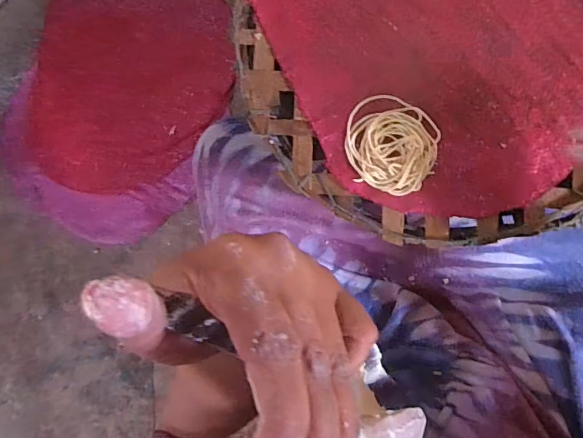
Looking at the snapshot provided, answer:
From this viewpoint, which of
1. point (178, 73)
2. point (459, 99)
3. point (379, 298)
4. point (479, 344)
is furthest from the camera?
point (178, 73)

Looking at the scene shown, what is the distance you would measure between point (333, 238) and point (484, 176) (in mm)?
175

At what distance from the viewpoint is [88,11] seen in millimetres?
792

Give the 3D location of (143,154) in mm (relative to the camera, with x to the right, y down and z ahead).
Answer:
(-235, -104, 717)

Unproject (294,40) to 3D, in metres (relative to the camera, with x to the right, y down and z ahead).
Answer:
(0.004, -0.166, 0.408)

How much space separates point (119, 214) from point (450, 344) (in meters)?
0.54

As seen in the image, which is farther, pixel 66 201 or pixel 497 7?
pixel 66 201

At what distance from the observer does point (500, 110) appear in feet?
1.24

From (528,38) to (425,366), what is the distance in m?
0.32

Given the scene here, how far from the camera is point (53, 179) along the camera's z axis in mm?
720

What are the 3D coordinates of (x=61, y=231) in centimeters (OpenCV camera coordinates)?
(-36.3, 2.0, 72.0)

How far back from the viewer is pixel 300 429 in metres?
0.13

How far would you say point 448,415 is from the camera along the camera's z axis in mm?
380

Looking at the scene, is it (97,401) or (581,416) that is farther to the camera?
(97,401)

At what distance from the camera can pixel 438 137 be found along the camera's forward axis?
14.86 inches

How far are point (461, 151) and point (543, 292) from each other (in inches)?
7.63

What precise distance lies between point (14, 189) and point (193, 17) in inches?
15.67

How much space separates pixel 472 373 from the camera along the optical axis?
416 millimetres

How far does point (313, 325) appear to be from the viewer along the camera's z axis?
0.16 meters

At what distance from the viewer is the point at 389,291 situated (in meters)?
0.48

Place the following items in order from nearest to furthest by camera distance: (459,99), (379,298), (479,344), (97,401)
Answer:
(459,99)
(479,344)
(379,298)
(97,401)

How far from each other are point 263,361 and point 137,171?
628 mm

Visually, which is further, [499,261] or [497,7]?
[499,261]
